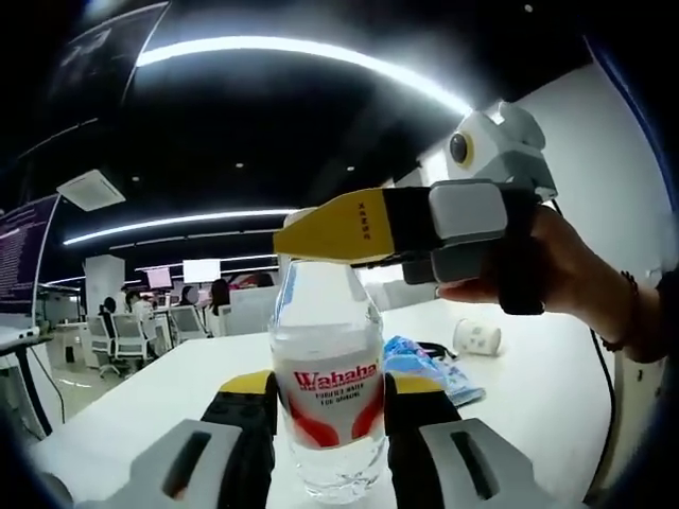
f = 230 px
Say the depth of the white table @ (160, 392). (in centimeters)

About 29.8 centimeters from the camera.

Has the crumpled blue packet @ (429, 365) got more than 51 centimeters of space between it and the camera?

nope

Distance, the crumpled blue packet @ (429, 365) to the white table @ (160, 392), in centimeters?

Straight line: 49.0 centimeters.

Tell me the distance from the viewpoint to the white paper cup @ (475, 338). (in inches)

13.4 inches or so.

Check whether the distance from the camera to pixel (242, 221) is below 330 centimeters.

nope

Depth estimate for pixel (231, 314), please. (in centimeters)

Around 132.9 centimeters.

